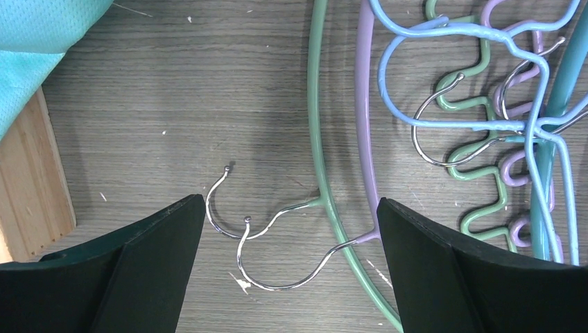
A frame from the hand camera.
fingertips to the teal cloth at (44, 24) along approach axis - 0.023 m
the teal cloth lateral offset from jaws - left: 0.085 m
